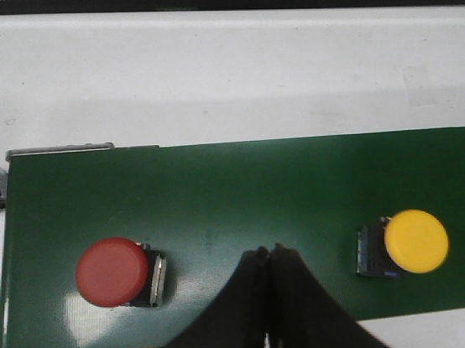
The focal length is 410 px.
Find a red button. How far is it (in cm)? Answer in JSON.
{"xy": [112, 270], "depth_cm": 23.7}
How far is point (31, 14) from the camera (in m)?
0.422
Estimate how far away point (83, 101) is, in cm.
39.9
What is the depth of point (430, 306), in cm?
30.9
